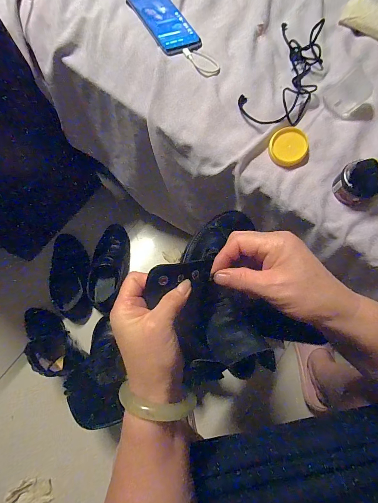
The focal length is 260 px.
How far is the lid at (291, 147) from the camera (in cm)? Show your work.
Endpoints: (288, 127), (288, 168)
Real span ~ 6.3 cm
Span in the image = 168 - 127 = 41 px
Depth = focal length * real span / span in the image = 260 * 6.3 / 41 = 40.0 cm
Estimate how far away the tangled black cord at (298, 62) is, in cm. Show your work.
Endpoints: (324, 17), (262, 125)
Real span ~ 20.1 cm
Span in the image = sqrt((324 - 262)**2 + (125 - 17)**2) = 125 px
Depth = focal length * real span / span in the image = 260 * 20.1 / 125 = 41.8 cm
